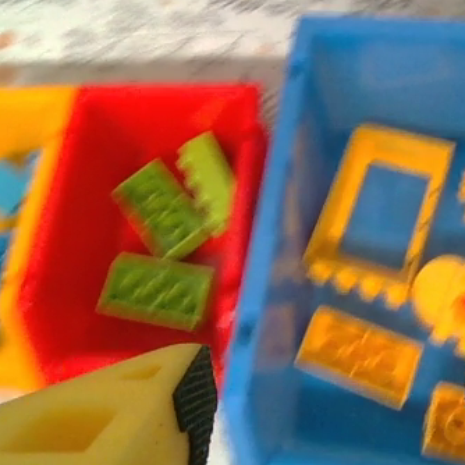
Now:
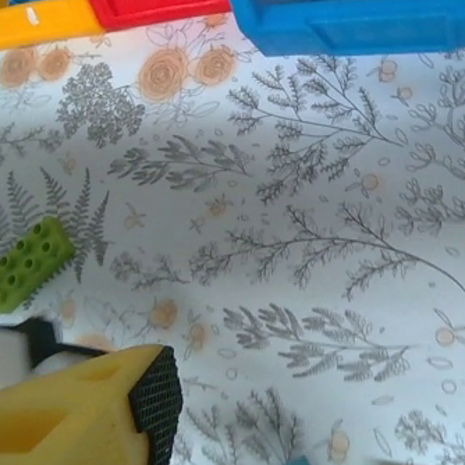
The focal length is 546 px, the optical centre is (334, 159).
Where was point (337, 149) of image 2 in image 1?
out of view
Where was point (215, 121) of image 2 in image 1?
out of view
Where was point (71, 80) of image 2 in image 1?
out of view
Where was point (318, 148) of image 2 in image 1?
out of view
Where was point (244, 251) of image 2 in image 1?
out of view
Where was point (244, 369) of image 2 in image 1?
out of view
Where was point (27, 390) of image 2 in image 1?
on the gripper
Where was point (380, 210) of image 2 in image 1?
out of view
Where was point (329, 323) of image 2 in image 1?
out of view
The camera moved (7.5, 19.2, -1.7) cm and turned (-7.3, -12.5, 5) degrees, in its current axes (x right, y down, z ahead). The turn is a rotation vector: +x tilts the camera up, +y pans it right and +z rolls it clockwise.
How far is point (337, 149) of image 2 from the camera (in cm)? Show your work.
Same point in image 1: out of view, so can't triangulate
Estimated depth ≈ 31.4 cm
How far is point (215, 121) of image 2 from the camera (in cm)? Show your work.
Same point in image 1: out of view, so can't triangulate
Estimated depth ≈ 35.0 cm
